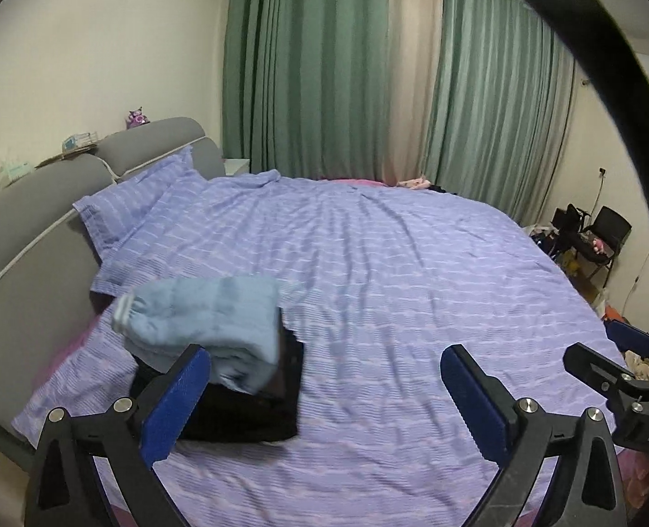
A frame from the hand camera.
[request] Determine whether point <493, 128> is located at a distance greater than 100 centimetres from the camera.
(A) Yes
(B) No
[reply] (A)
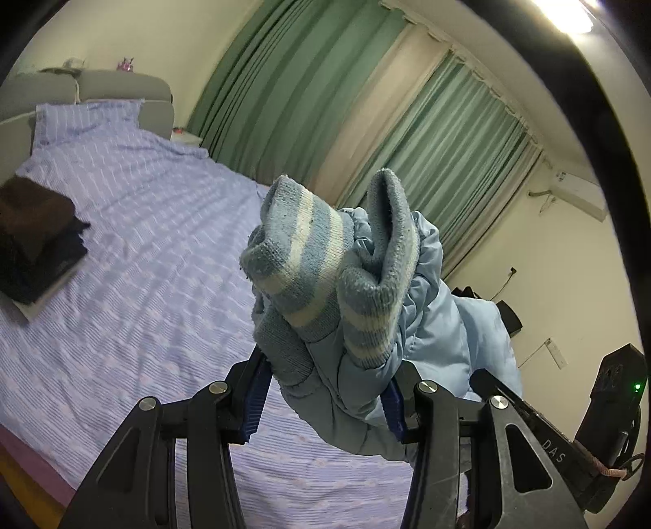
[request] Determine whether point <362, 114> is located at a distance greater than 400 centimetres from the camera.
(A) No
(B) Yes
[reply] (A)
